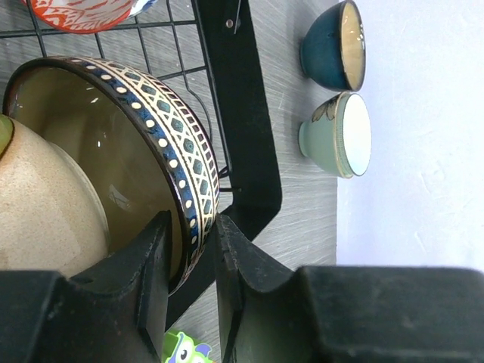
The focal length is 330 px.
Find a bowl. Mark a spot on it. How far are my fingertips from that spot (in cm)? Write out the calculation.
Where the fingertips would meet: pixel (191, 222), depth: about 14.9 cm
Bowl: pixel (93, 103), depth: about 13.2 cm
Forward = object depth - fingertip depth = 13.2 - 14.9 = -1.7 cm
Right of the fingertips: about -3.9 cm
Down from the fingertips: about -5.0 cm
Total distance = sqrt(forward^2 + right^2 + down^2) = sqrt((-1.7)^2 + (-3.9)^2 + (-5.0)^2) = 6.6 cm
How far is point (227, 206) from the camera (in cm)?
31.5
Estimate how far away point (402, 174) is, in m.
0.56
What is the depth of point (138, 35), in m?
0.22
